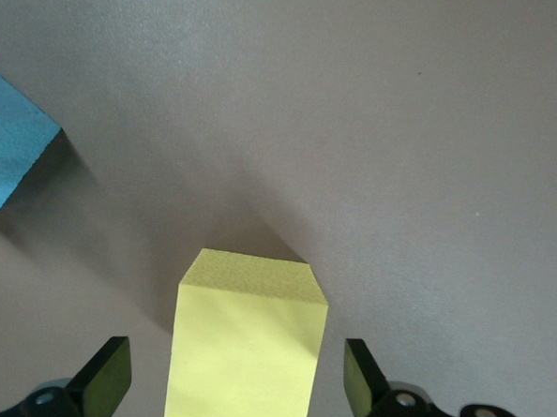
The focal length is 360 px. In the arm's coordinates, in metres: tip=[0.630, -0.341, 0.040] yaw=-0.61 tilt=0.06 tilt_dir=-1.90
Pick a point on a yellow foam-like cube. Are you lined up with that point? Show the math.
Yellow foam-like cube: pixel (251, 313)
Where the gripper would land: (237, 358)
Error right in the picture ~ 0.007 m
Error up in the picture ~ 0.028 m
Picture right, in the arm's axes = (cos(yaw), sin(yaw)) = (cos(-0.61), sin(-0.61)) = (0.820, -0.573)
Picture up, in the arm's axes = (-sin(yaw), cos(yaw)) = (0.573, 0.820)
Move = error right * picture right + error up * picture up = 0.007 * (0.820, -0.573) + 0.028 * (0.573, 0.820) = (0.022, 0.019) m
Goal = tip + move = (0.630, -0.341) + (0.022, 0.019) = (0.652, -0.322) m
Length of the move = sqrt(0.022**2 + 0.019**2) = 0.029 m
Lined up (within 0.02 m)? 0.029 >= 0.02, so no
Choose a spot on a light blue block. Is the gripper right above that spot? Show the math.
Light blue block: pixel (4, 132)
Where the gripper would land: (237, 358)
Error right in the picture ~ -0.097 m
Error up in the picture ~ 0.103 m
Picture right, in the arm's axes = (cos(yaw), sin(yaw)) = (cos(-0.61), sin(-0.61)) = (0.820, -0.573)
Picture up, in the arm's axes = (-sin(yaw), cos(yaw)) = (0.573, 0.820)
Move = error right * picture right + error up * picture up = -0.097 * (0.820, -0.573) + 0.103 * (0.573, 0.820) = (-0.021, 0.140) m
Goal = tip + move = (0.630, -0.341) + (-0.021, 0.140) = (0.609, -0.201) m
Length of the move = sqrt((-0.021)**2 + 0.140**2) = 0.142 m
Lined up (within 0.02 m)? 0.142 >= 0.02, so no
